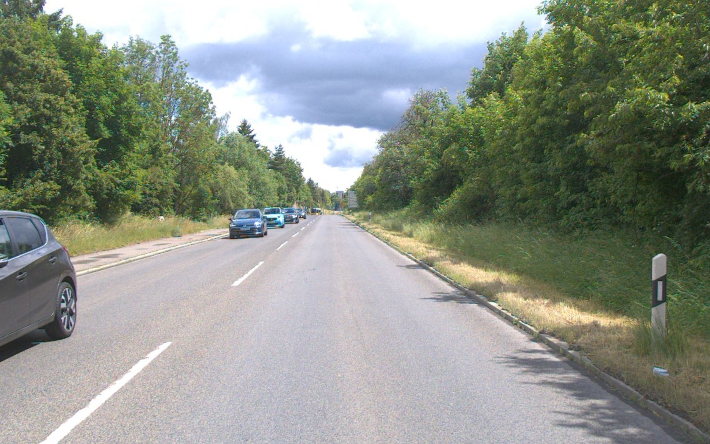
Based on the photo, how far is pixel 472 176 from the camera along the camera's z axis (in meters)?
37.9

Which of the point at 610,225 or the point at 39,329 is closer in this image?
the point at 39,329

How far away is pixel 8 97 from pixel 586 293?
2525 centimetres

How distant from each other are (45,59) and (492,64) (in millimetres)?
28858

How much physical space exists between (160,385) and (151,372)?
0.50m

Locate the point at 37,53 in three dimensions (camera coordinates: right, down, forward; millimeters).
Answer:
(-13592, -6854, 31965)

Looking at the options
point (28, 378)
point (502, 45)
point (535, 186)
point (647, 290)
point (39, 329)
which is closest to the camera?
point (28, 378)

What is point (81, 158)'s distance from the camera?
31.1 metres

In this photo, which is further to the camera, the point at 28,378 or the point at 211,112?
the point at 211,112

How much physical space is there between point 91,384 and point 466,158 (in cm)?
3432

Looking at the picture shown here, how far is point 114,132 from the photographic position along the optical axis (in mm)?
38393

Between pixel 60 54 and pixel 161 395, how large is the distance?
116ft

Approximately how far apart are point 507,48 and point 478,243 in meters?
29.8

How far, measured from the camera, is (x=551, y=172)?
22.3 m

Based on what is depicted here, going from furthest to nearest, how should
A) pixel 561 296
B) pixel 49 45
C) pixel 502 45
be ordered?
1. pixel 502 45
2. pixel 49 45
3. pixel 561 296

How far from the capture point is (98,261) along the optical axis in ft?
73.4

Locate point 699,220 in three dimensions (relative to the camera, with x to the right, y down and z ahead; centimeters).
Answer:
(618, -3, 1354)

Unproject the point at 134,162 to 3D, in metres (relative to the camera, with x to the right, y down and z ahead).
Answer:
(-13.95, -3.59, 47.52)

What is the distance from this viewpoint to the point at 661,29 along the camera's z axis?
14.2 metres

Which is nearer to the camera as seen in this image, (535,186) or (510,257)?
(510,257)

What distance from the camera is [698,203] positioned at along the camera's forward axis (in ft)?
45.1

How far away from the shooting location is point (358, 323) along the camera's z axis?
9934 mm

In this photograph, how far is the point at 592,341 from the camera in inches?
315
